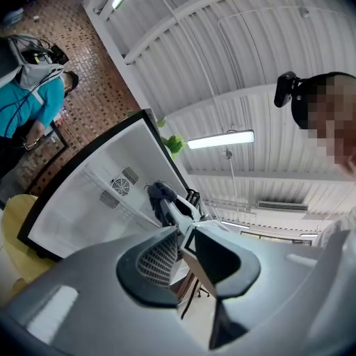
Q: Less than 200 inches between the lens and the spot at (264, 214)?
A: yes
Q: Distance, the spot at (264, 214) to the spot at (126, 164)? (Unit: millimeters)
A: It's about 3664 millimeters.
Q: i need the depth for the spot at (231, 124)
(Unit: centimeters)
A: About 164.2 centimeters from the camera.
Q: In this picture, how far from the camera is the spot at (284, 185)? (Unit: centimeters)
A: Around 180.0 centimeters.
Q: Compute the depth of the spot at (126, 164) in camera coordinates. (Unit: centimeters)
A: About 45.6 centimeters from the camera.
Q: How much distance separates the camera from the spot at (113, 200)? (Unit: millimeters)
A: The spot at (113, 200) sits about 428 millimeters away.
